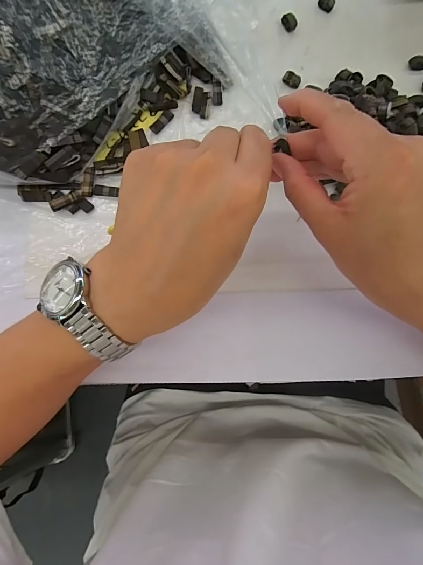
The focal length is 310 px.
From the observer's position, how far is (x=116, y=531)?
23.8cm

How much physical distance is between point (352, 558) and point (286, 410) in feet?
0.724

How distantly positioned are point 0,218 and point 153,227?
20.8cm

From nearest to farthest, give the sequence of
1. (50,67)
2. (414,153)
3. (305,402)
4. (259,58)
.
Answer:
1. (414,153)
2. (50,67)
3. (259,58)
4. (305,402)

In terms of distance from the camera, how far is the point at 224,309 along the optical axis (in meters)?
0.288

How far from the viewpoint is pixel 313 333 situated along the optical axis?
0.286 meters

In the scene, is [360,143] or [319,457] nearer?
[360,143]

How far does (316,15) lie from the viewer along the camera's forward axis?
1.124 ft

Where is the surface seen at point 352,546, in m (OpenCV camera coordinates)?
(0.099, 0.185, 0.221)

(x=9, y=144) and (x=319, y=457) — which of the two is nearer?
(x=9, y=144)

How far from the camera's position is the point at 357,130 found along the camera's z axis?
0.563 ft

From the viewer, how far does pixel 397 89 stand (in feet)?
1.055

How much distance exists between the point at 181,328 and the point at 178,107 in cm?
22.3

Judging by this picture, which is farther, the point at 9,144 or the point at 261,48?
the point at 261,48

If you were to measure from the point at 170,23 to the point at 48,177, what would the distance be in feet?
0.554

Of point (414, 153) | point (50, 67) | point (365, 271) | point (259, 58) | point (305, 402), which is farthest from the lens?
point (305, 402)

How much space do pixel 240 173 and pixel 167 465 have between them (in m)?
0.298

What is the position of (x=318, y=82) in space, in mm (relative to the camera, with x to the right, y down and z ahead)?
(111, -208, 327)

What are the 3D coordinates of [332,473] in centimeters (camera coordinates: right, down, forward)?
(12.0, 18.9, 31.2)

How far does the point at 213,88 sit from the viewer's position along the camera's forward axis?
32.3 cm

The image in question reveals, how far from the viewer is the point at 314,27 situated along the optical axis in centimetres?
34.0

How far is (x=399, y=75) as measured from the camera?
0.330 metres

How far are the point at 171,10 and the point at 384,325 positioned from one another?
1.047 ft
